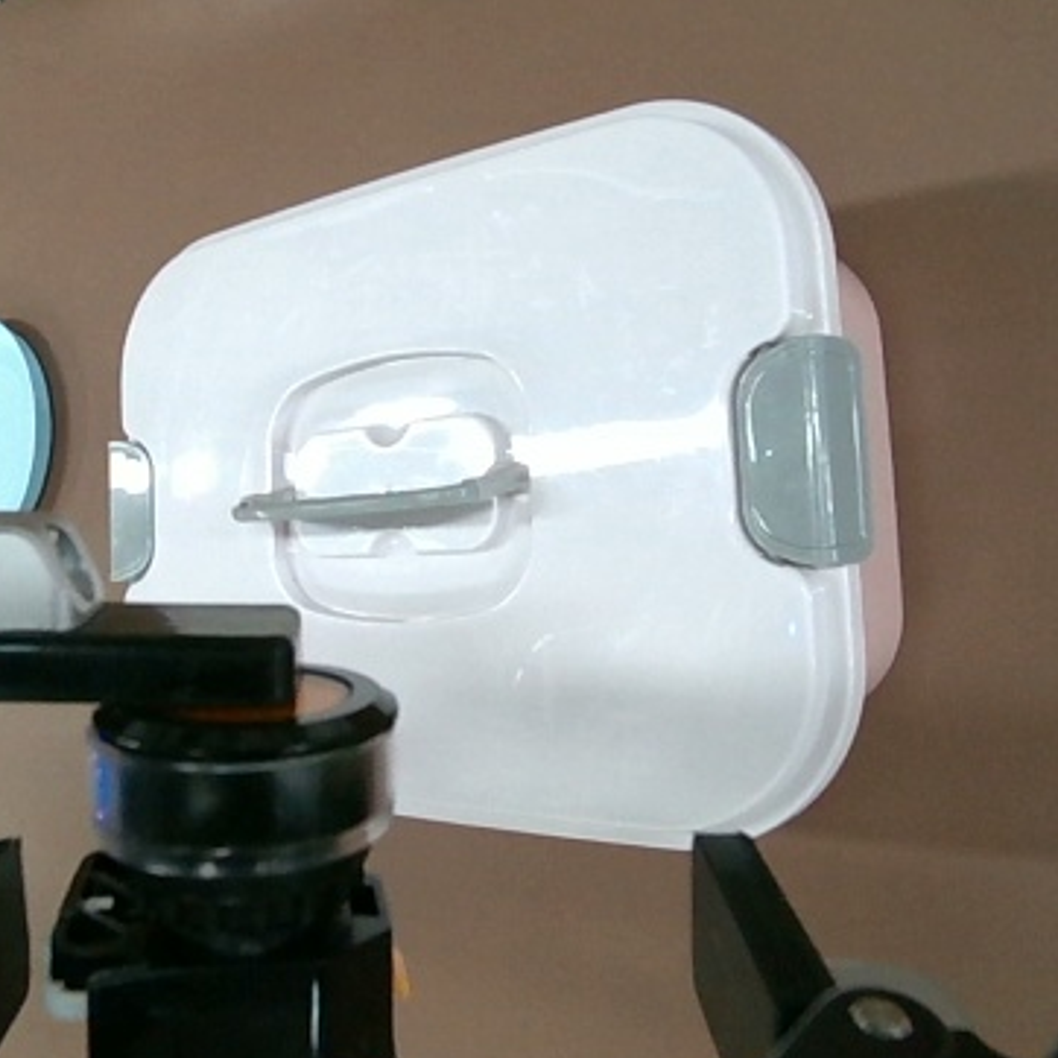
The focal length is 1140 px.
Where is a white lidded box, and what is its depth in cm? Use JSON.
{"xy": [515, 410], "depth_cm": 38.9}
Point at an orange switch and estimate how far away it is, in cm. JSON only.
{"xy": [238, 866], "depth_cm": 11.1}
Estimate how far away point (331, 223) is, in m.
0.446
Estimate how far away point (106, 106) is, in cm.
80.2
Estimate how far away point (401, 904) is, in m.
0.600
